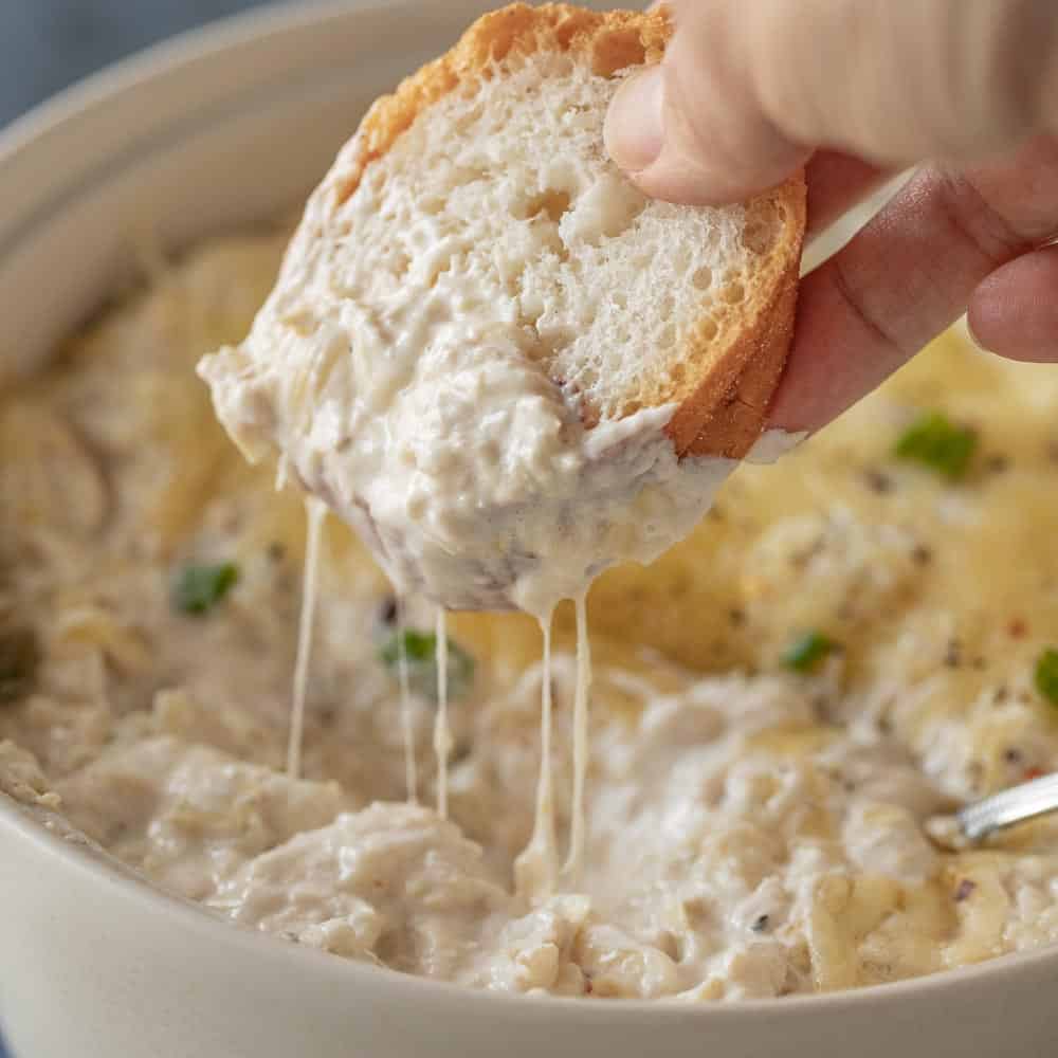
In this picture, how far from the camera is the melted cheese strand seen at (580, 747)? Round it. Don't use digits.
twenty-five centimetres
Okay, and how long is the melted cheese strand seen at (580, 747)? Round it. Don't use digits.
three centimetres
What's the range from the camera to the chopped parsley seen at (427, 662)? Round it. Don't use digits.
twenty-nine centimetres
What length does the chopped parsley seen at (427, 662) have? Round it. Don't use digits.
one centimetre
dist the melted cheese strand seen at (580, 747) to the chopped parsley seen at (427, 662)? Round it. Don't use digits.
four centimetres
